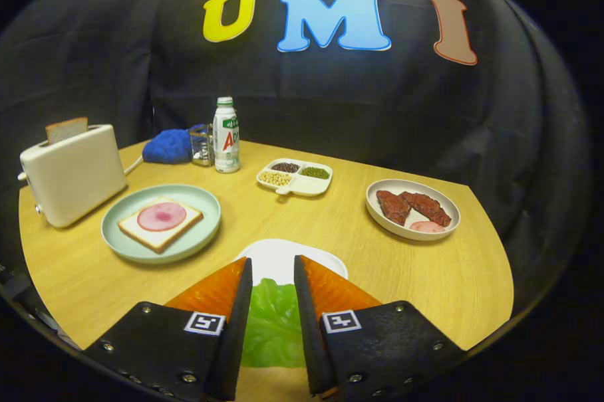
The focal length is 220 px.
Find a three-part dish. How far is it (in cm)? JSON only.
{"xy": [296, 178], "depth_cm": 48.1}
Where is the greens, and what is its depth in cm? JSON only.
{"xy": [273, 323], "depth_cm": 16.5}
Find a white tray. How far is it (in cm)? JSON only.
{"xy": [276, 257], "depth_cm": 27.0}
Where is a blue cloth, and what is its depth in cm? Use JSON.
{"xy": [167, 147], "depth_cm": 55.7}
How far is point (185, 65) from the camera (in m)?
0.825
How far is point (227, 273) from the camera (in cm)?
11.6
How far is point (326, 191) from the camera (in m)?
0.463
